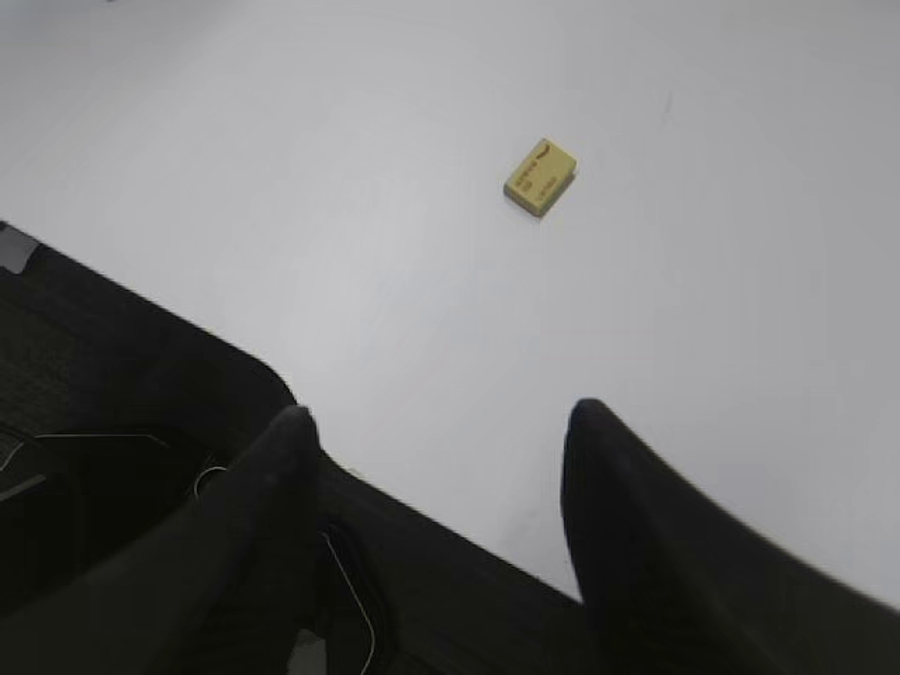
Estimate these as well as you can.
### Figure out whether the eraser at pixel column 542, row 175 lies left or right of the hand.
right

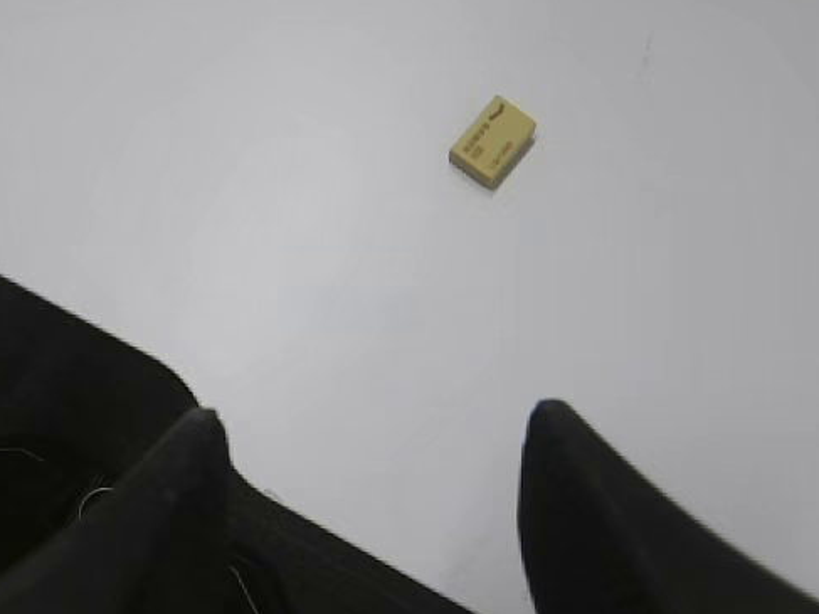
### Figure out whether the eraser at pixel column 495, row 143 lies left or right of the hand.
right

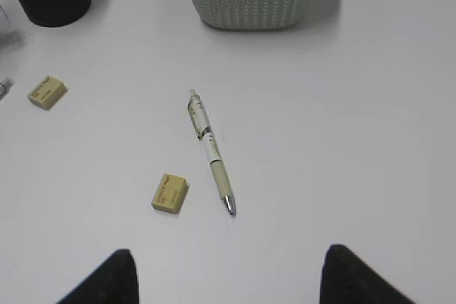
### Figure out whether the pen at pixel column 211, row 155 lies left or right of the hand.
left

